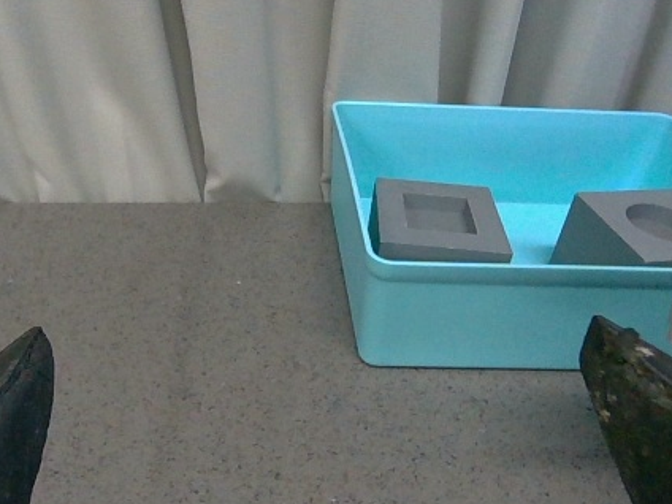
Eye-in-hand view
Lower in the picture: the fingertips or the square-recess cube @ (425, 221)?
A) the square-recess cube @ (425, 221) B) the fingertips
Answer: B) the fingertips
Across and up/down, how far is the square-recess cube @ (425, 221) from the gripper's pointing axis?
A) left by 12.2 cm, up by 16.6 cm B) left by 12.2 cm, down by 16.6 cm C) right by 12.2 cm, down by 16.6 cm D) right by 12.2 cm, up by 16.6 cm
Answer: C) right by 12.2 cm, down by 16.6 cm
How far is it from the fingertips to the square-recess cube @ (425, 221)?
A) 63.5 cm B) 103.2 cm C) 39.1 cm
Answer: C) 39.1 cm
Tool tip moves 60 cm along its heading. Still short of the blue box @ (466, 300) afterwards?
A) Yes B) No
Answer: B) No
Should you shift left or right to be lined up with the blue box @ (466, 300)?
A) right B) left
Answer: A) right
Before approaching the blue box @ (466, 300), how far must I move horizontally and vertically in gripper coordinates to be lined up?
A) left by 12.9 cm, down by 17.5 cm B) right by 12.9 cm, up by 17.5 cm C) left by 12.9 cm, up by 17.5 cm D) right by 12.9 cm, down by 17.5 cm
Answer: D) right by 12.9 cm, down by 17.5 cm
